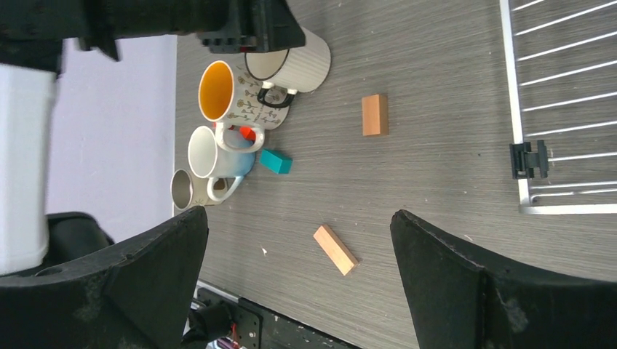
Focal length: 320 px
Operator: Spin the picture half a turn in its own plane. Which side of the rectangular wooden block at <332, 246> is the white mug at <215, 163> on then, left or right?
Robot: right
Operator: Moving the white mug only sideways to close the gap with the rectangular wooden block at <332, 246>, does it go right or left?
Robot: right
